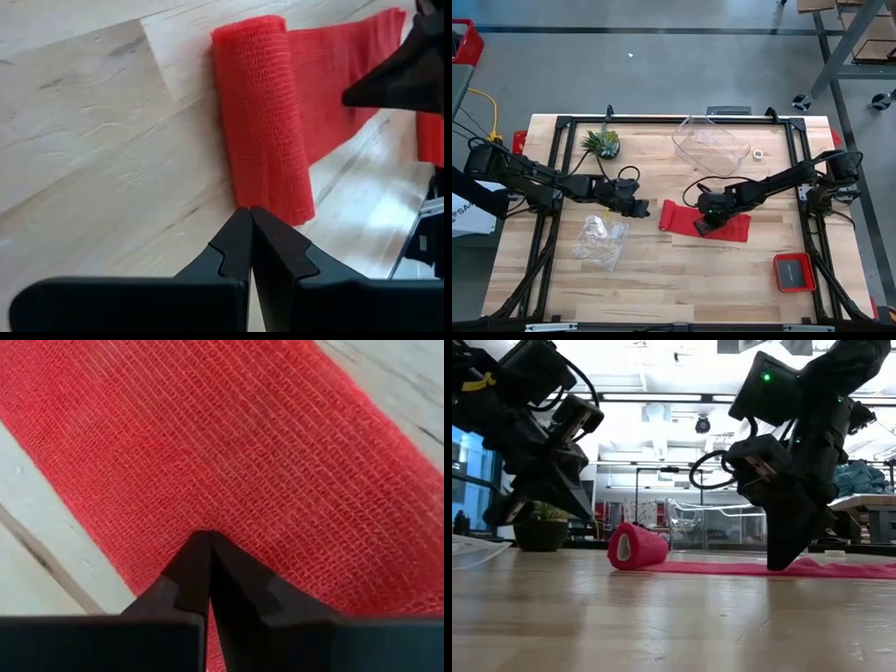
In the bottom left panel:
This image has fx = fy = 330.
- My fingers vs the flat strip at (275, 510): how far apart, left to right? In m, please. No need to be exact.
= right: 0.02
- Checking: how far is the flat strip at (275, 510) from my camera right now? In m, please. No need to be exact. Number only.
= 0.10
